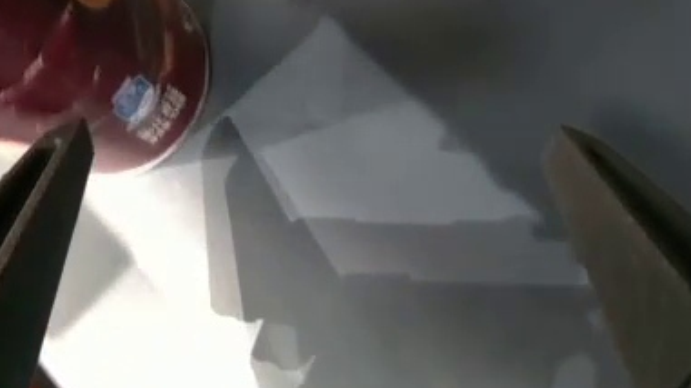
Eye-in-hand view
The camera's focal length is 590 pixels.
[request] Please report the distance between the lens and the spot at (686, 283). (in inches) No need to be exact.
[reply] 3 inches
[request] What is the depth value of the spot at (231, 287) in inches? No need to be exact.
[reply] 7 inches
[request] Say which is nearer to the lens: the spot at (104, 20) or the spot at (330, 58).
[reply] the spot at (104, 20)
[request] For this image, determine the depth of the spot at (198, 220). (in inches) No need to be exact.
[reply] 7 inches
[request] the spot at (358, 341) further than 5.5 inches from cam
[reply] yes
